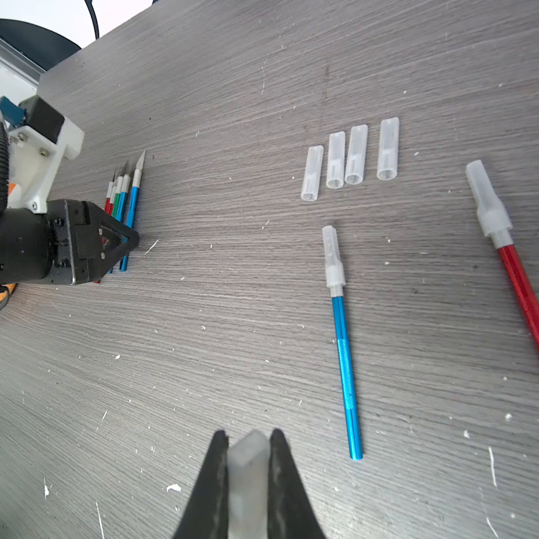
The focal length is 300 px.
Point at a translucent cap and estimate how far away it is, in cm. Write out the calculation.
Position in the image: (492, 216)
Edges: (471, 162), (504, 245)
Size in pixels = sqrt((504 - 471)^2 + (245 - 162)^2) = 89 px
True size ≈ 4.8 cm
Distance = focal length * true size / size in pixels = 300 * 4.8 / 89 = 16.2 cm
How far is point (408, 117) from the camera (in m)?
0.21
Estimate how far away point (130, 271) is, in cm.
34.5
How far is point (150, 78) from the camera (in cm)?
40.6
